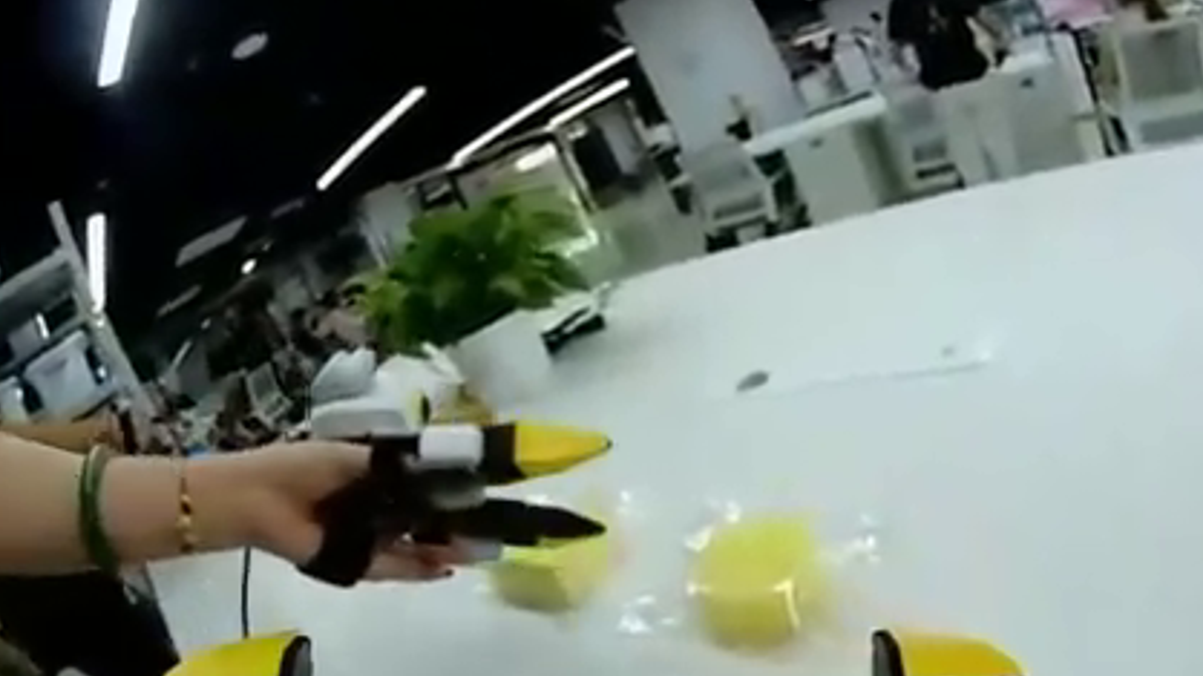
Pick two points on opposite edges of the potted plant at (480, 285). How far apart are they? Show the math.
Real size ≈ 26.4 cm
Edges: (448, 350), (525, 199)
Size in the image = √((525 - 448)² + (350 - 199)²) = 169 px
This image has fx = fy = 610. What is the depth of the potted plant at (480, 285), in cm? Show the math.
Depth = focal length × real size / size in the image = 610 × 26.4 / 169 = 95.3 cm
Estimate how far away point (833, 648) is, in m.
0.286
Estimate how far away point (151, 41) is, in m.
2.323
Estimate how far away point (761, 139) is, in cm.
326.8
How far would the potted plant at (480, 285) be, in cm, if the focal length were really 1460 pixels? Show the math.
Depth = focal length × real size / size in the image = 1460 × 26.4 / 169 = 228.1 cm
